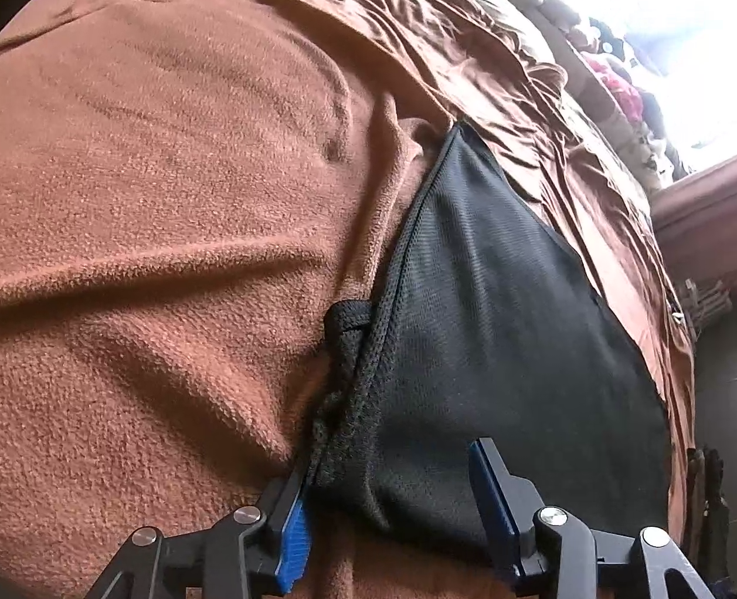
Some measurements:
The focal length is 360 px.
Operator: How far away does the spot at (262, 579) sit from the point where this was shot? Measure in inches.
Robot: 2.2
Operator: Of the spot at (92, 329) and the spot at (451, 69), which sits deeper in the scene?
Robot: spot at (451, 69)
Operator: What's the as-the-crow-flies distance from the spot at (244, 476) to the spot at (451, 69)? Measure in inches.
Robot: 20.0
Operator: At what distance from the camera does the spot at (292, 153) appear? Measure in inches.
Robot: 6.4
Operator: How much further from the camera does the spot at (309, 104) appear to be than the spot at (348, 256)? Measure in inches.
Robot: 1.3
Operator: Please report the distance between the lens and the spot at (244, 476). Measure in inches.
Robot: 3.6
